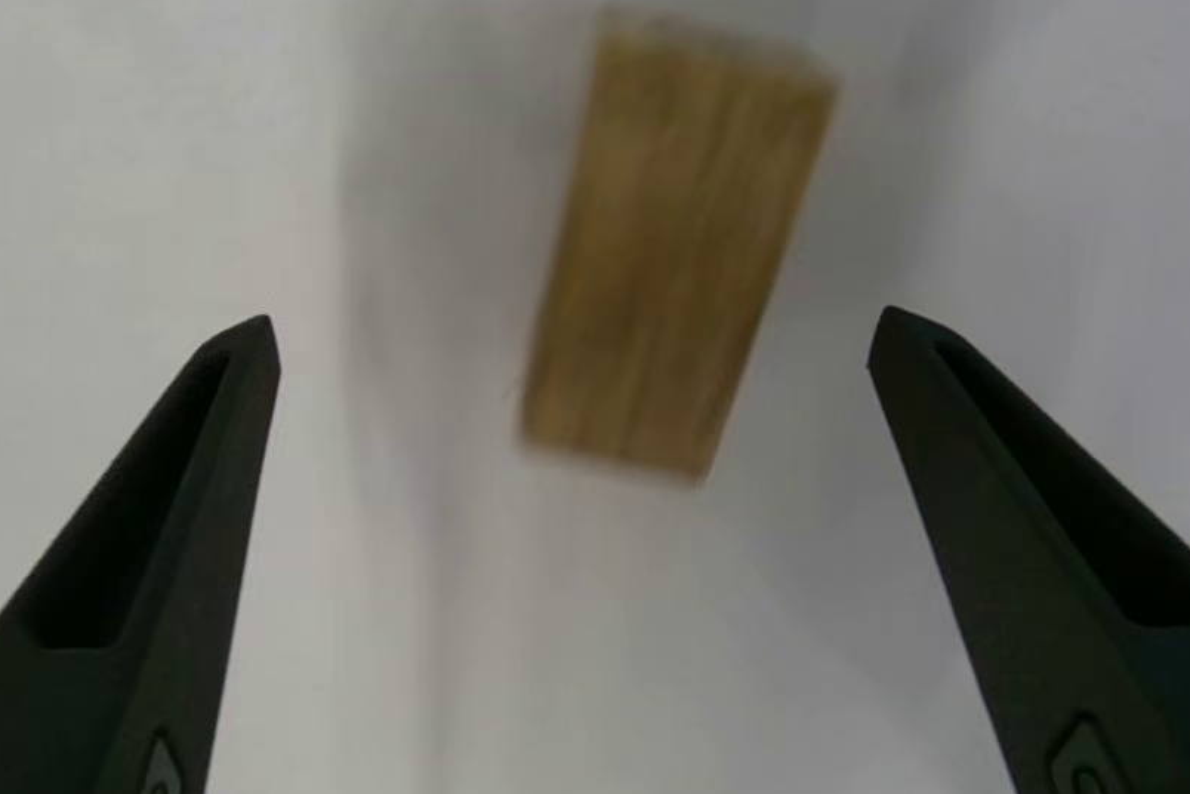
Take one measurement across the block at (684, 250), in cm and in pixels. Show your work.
True size ≈ 2.8 cm
Edge pixels: (561, 221), (777, 273)
Apparent size = √((777 − 561)² + (273 − 221)²) = 222 px
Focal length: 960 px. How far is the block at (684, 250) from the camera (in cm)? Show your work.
Depth = focal length × true size / apparent size = 960 × 2.8 / 222 = 12.1 cm
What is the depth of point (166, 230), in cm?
15.5
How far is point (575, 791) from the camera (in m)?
0.22
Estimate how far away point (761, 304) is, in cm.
12.2
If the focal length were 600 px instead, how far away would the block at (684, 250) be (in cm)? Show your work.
Depth = focal length × true size / apparent size = 600 × 2.8 / 222 = 7.6 cm
